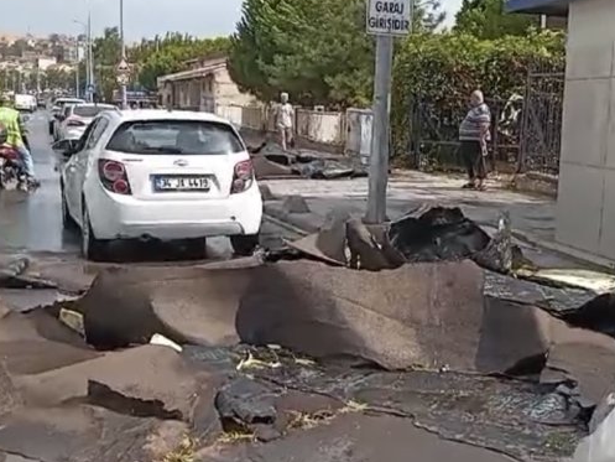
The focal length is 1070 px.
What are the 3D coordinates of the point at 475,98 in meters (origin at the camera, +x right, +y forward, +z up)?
(3.10, 19.82, 2.44)

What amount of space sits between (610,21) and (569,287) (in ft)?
13.0

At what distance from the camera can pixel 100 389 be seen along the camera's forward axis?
610 centimetres

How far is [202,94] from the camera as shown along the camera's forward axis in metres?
70.5

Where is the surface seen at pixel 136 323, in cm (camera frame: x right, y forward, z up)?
(-117, 733, -63)

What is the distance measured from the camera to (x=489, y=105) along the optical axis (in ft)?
78.2

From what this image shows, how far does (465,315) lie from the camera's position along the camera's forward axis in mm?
7062

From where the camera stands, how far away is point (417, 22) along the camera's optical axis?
37.4 metres

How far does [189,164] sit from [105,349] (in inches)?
170

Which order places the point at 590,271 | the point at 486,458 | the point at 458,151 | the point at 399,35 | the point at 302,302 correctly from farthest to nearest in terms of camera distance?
1. the point at 458,151
2. the point at 399,35
3. the point at 590,271
4. the point at 302,302
5. the point at 486,458

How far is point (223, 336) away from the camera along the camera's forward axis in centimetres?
745

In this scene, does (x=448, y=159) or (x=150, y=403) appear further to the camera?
(x=448, y=159)

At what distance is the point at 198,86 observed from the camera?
75369 millimetres

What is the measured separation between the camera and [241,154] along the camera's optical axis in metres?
11.7

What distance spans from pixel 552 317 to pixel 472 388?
921 millimetres

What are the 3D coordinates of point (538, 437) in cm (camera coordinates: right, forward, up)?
(127, 589, -114)

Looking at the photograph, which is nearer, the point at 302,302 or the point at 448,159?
the point at 302,302

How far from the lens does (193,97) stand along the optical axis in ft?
254

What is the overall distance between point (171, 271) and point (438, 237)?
2954mm

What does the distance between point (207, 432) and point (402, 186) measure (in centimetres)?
1500

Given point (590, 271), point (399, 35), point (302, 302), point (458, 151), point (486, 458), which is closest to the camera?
point (486, 458)

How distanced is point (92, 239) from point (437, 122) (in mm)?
13978

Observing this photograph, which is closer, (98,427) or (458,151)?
(98,427)
